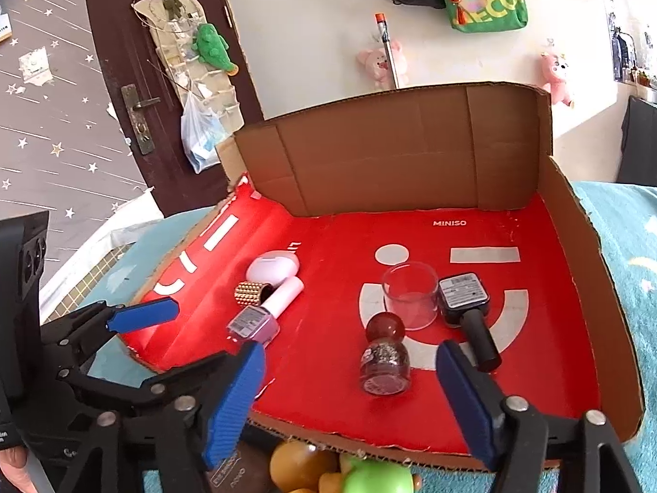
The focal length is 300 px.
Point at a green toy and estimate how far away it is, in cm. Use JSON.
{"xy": [377, 488], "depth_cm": 10.8}
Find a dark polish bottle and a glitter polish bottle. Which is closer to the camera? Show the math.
Dark polish bottle: pixel (465, 304), depth ≈ 18.8 cm
Glitter polish bottle: pixel (385, 367), depth ≈ 16.0 cm
Compare the depths: 16.0 < 18.8
Answer: glitter polish bottle
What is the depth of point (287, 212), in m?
0.38
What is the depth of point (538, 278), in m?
0.21
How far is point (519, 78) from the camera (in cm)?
90.3
